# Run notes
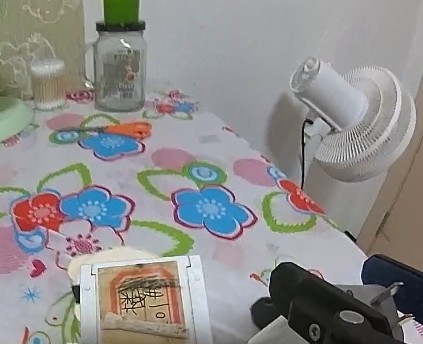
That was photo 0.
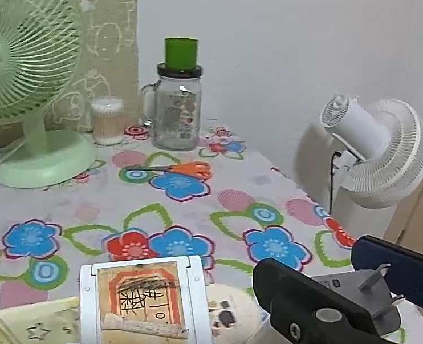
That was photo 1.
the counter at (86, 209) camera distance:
0.419 m.
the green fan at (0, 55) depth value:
0.322 m.
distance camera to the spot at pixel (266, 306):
0.116 m.
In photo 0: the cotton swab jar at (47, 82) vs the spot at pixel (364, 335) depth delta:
0.429 m.
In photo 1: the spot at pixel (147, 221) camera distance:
0.410 m.
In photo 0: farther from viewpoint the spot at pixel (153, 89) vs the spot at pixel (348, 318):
The spot at pixel (153, 89).
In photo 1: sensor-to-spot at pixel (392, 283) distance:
0.123 m.
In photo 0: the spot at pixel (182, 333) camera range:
0.100 m.
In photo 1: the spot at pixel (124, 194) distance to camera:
0.456 m.
